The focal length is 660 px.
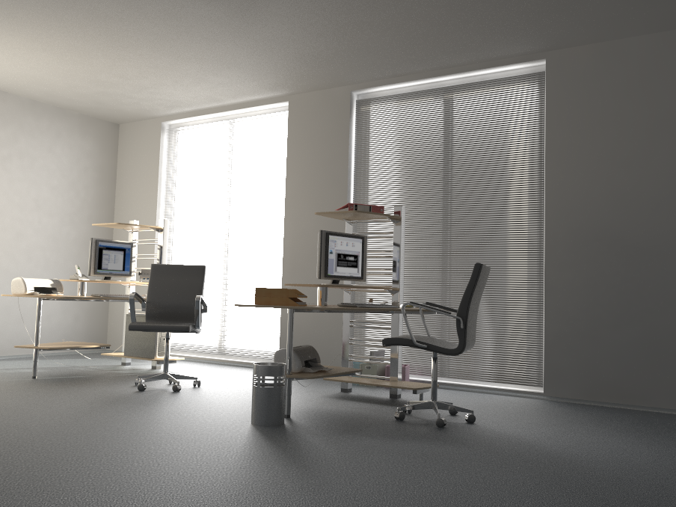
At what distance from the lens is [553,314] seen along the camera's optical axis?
18.3ft

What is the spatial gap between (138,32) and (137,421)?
3.32m

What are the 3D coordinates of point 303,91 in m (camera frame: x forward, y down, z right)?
(7.11, -1.74, -0.37)

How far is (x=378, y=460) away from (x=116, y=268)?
4.32m

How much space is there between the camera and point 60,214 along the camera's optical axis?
804 centimetres

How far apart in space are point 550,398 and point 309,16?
3666mm

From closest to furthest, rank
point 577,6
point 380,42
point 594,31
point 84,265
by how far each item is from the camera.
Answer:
point 577,6 → point 594,31 → point 380,42 → point 84,265

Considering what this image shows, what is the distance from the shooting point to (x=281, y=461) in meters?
3.22

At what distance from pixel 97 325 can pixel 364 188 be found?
408cm

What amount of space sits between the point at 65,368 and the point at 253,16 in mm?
3967

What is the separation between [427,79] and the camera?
641 cm

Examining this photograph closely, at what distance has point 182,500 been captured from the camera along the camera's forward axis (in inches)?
101

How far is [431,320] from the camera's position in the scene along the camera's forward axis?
246 inches

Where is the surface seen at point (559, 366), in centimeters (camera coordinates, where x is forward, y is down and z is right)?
(551, 94, 184)

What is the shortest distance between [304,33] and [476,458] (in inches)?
146

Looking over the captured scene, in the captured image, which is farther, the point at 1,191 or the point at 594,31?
the point at 1,191

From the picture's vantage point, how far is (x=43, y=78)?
6962 mm

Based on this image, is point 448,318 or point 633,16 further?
point 448,318

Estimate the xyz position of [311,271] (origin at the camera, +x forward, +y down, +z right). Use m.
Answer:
(6.94, 0.18, -0.28)

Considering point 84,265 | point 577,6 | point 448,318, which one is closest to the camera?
point 577,6

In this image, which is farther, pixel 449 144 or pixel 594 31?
pixel 449 144

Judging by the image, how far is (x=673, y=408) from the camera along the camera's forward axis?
5.04 meters

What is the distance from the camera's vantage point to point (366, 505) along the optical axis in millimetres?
2590
